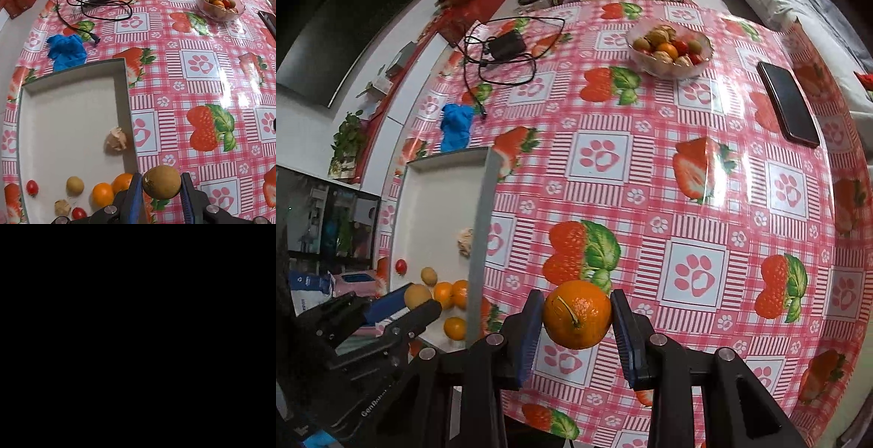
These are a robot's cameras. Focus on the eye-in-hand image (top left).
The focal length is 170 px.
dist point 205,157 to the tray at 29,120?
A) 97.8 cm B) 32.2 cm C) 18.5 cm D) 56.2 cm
B
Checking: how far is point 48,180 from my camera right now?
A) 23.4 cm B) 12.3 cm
A
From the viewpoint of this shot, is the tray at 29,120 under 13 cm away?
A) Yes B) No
B
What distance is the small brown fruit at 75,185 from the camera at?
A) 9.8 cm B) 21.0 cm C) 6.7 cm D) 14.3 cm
B
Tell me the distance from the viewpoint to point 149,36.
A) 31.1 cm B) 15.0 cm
A
